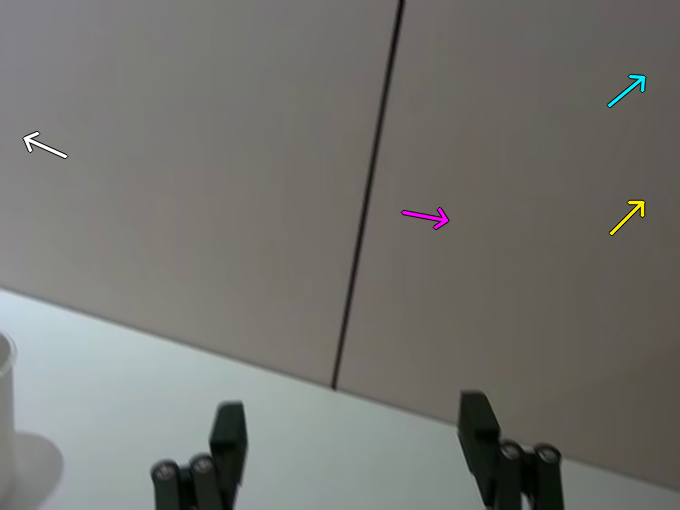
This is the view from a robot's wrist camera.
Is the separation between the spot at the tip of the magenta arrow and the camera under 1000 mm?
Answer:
Yes
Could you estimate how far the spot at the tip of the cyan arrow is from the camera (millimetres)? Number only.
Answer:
334
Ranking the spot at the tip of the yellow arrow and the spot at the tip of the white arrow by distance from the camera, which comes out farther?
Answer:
spot at the tip of the white arrow
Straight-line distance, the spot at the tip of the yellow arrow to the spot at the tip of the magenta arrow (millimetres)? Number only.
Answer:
141
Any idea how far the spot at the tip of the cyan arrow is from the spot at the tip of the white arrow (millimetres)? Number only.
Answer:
521
